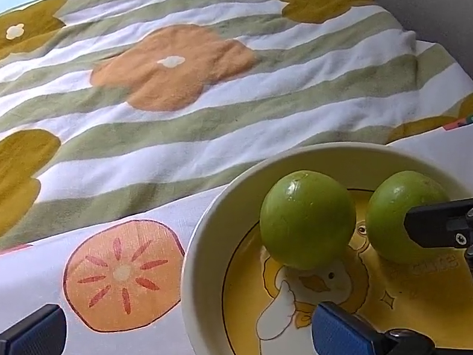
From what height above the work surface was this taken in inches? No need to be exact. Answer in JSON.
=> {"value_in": 9}
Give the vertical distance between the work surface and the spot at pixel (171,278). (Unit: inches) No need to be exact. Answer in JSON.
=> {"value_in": 0}
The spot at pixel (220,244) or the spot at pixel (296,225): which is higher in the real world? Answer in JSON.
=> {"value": "spot at pixel (296,225)"}
